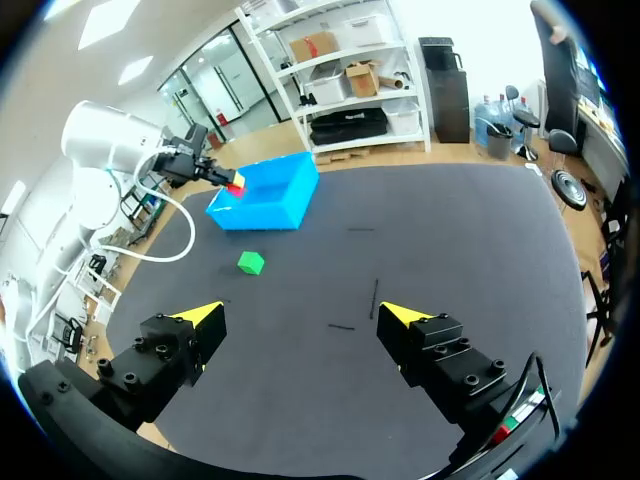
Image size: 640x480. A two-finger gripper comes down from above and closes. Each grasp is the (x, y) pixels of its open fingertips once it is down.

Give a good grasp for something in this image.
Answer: [[246, 281], [261, 251]]

